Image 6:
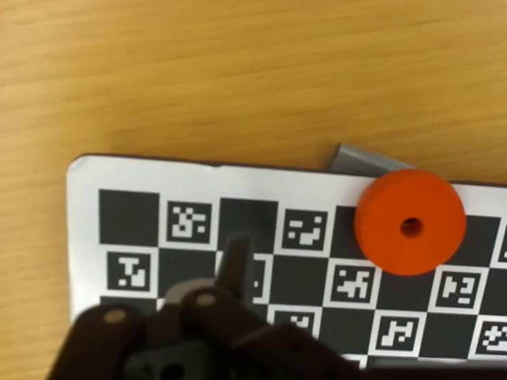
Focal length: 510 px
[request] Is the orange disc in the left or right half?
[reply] right
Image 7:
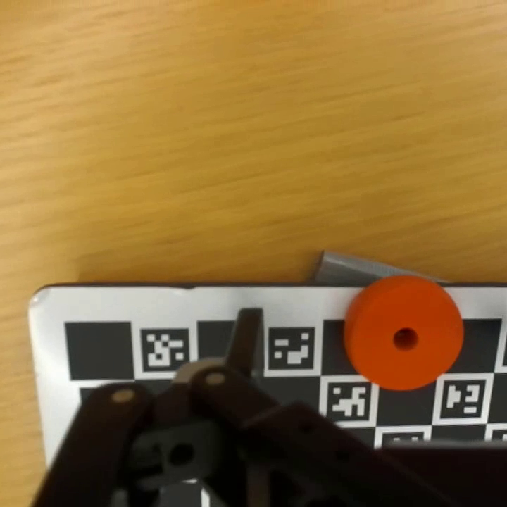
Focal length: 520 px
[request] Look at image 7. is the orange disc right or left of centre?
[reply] right
